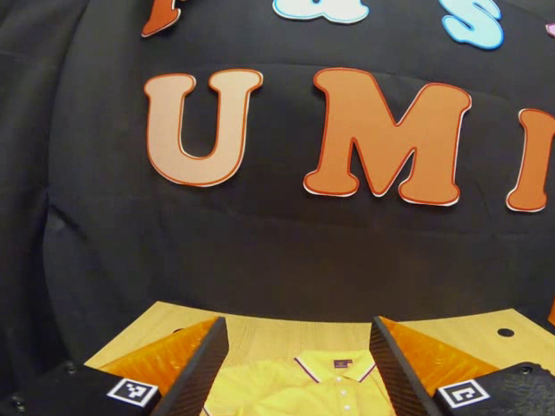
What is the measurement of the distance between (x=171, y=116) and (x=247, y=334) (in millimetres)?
630

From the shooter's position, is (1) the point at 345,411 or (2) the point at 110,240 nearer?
(1) the point at 345,411

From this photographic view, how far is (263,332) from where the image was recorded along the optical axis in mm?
653

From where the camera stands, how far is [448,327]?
0.612 meters

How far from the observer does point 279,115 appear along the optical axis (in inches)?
23.73

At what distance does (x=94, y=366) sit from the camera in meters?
0.395

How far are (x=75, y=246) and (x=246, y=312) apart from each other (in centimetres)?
52.4

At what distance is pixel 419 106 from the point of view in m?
0.544

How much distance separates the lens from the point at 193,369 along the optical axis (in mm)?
95

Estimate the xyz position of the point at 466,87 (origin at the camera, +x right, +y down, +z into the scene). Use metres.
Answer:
(0.440, -0.322, 0.508)

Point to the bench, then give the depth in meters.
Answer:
(282, 335), 0.638 meters

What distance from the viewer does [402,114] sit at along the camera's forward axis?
557mm

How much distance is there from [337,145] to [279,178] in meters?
0.152

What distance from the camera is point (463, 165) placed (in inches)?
21.81

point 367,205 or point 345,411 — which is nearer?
point 345,411

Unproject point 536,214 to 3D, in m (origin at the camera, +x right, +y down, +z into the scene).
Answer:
(0.698, 0.028, 0.540)

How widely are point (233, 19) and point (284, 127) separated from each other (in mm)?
358
